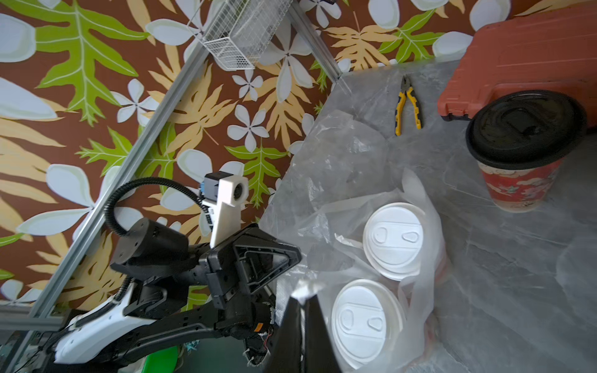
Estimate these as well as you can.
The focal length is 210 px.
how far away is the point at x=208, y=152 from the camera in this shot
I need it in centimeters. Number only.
64.6
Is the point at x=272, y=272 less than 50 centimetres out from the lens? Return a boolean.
true
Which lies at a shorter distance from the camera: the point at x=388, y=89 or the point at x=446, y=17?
point at x=446, y=17
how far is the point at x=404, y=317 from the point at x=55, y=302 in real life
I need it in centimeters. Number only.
78.6
